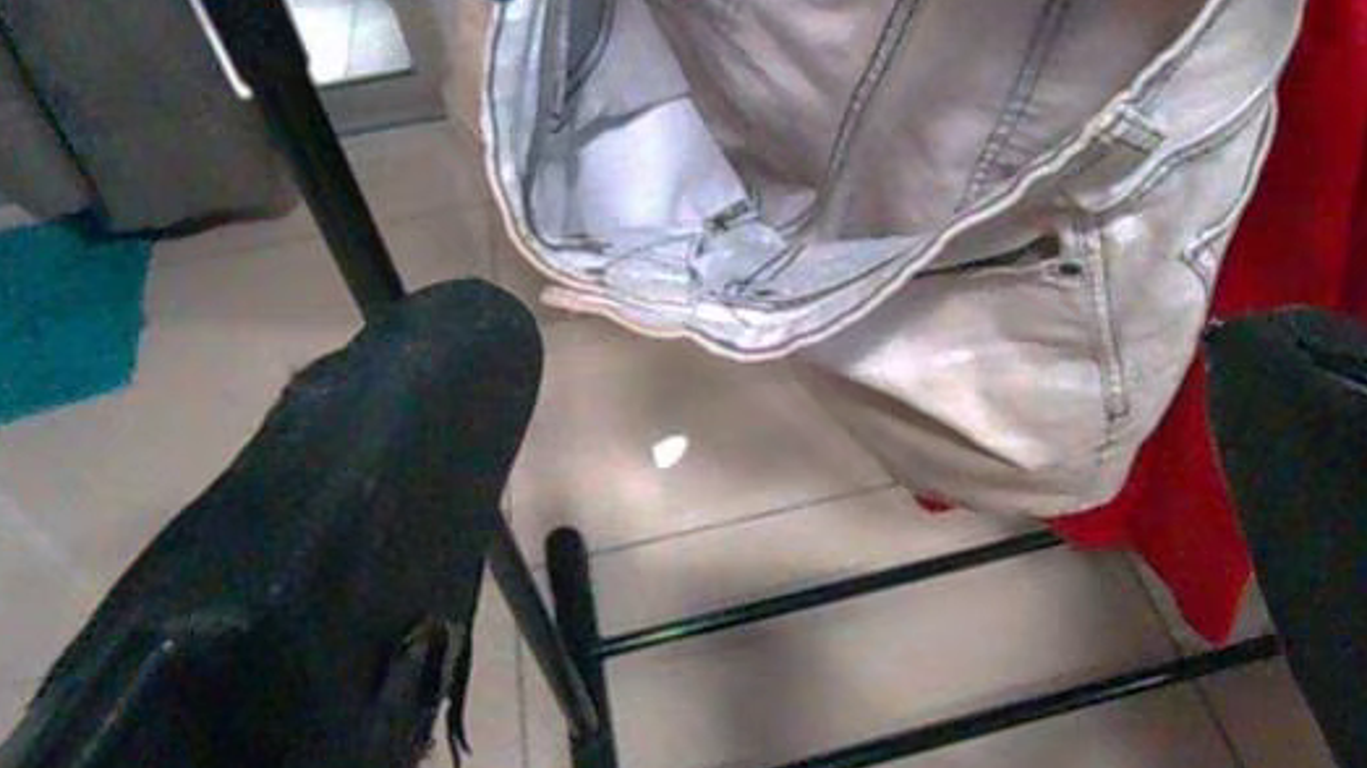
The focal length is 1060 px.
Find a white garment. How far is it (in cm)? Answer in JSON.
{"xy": [897, 108], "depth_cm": 44.0}
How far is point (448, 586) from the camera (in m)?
0.080
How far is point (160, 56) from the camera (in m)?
1.067
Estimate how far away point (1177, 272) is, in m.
0.384
